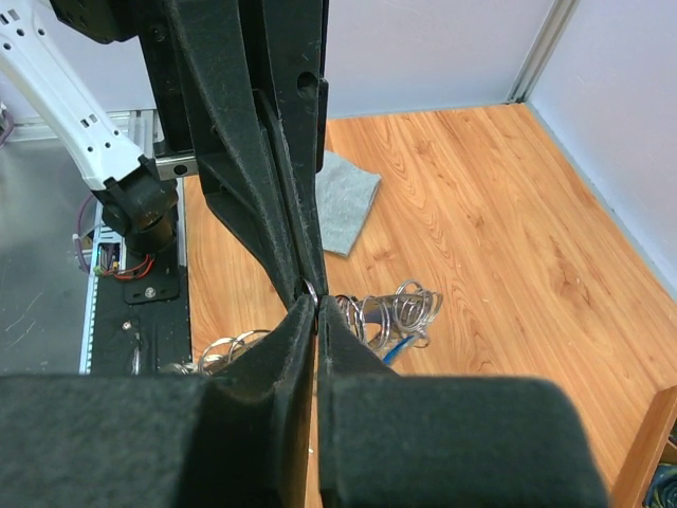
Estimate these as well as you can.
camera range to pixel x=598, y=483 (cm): 3
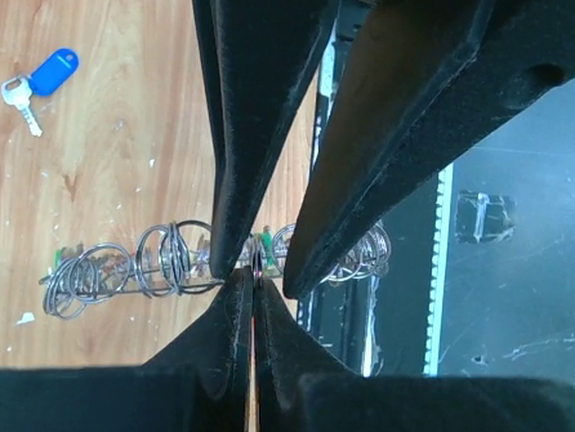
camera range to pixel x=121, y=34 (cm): 43
